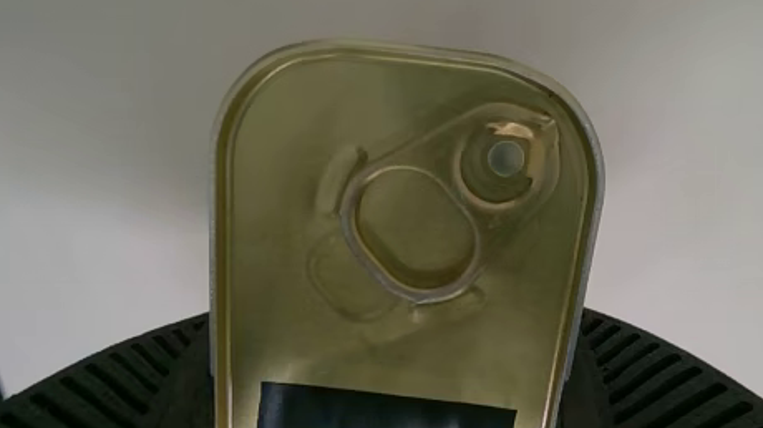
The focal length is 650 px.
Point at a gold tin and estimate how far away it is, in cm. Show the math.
Position in the image: (407, 193)
Endpoints: (215, 324), (570, 354)
Span in the image = sqrt((570 - 215)^2 + (354 - 324)^2) = 356 px
Actual span ≈ 5.2 cm
Distance = focal length * actual span / span in the image = 650 * 5.2 / 356 = 9.5 cm
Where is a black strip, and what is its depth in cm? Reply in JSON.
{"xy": [304, 412], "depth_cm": 9.6}
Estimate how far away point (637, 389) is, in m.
0.093
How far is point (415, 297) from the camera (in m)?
0.092
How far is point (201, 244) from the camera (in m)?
0.170
